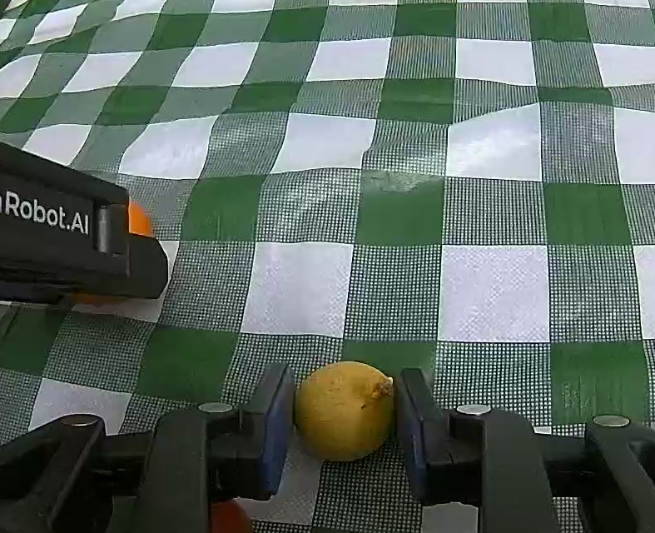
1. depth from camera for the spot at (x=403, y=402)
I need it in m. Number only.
0.123
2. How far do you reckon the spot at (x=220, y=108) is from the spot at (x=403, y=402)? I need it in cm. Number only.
16.3
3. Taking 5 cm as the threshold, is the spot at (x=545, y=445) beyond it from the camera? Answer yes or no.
yes
